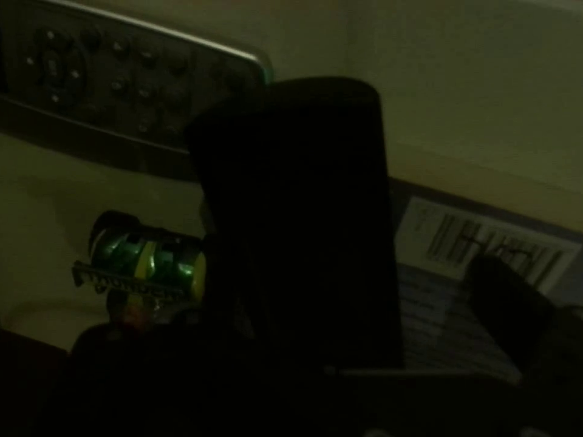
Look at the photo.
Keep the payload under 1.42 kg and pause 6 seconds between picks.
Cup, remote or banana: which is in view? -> Remote
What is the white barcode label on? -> The white barcode label is on a flat, bluish-grey printed item.
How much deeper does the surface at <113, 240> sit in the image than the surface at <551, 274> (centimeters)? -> 3.5 cm
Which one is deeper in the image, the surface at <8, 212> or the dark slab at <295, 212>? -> the surface at <8, 212>
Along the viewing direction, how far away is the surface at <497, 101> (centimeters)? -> 16.2 cm
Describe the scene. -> The photo is very dim, with a pale surface holding a remote at the upper left and a shiny green item with a toothed edge below it. A tall, nearly black object stands out in the middle. On the right, a dark gripper finger reaches over a flat, printed item with a white barcode label.
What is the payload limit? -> The payload must stay under 1.42 kg.
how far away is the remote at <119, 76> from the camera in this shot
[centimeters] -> 16.4 cm
